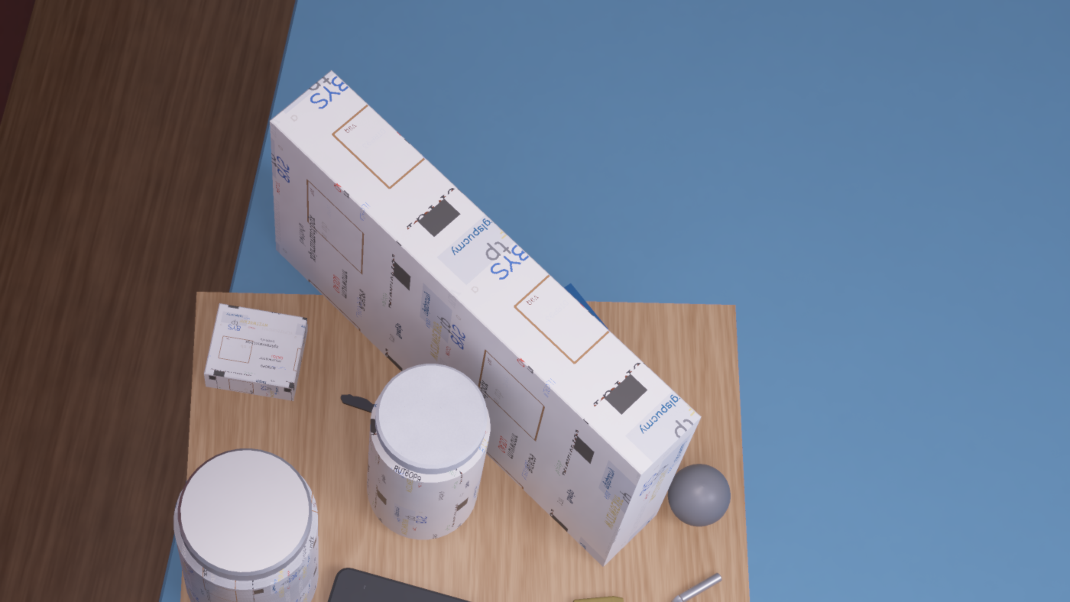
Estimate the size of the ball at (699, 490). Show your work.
True size ≈ 4.2 cm
Endpoints: (699, 464), (699, 526)
Size in the image = 526 - 464 = 62 px
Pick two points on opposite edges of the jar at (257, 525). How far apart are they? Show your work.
True size ≈ 8.7 cm
Endpoints: (173, 525), (317, 525)
Size in the image = 317 - 173 = 144 px
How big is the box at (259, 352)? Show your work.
True size ≈ 6.3 cm
Endpoints: (210, 344), (301, 359)
Size in the image = √((301 - 210)² + (359 - 344)²) = 92 px
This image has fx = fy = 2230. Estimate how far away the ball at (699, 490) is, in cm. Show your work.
Distance = focal length · true size / size in the image = 2230 · 4.2 / 62 = 151.1 cm
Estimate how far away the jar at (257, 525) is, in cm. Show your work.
Distance = focal length · true size / size in the image = 2230 · 8.7 / 144 = 134.7 cm
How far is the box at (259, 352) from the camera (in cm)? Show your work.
Distance = focal length · true size / size in the image = 2230 · 6.3 / 92 = 152.7 cm
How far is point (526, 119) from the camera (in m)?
1.65
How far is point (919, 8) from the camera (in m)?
1.71
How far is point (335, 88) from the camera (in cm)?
141.8
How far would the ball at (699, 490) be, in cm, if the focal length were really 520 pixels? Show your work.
Distance = focal length · true size / size in the image = 520 · 4.2 / 62 = 35.2 cm
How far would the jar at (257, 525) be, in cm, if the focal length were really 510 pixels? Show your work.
Distance = focal length · true size / size in the image = 510 · 8.7 / 144 = 30.8 cm
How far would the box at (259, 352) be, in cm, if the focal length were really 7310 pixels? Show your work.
Distance = focal length · true size / size in the image = 7310 · 6.3 / 92 = 500.6 cm
